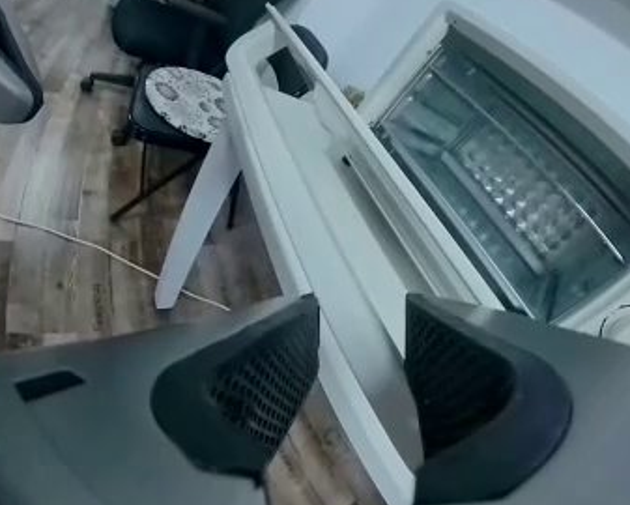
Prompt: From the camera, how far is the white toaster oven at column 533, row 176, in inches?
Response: 8.9 inches

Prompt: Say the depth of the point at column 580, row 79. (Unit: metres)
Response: 0.389 metres

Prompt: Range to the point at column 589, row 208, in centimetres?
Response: 18.8 centimetres

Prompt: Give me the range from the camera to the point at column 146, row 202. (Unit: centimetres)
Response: 102.7 centimetres

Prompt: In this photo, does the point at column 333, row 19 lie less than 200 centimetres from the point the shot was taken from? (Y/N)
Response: Y

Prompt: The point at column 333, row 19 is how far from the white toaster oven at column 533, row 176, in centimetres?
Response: 108.7 centimetres

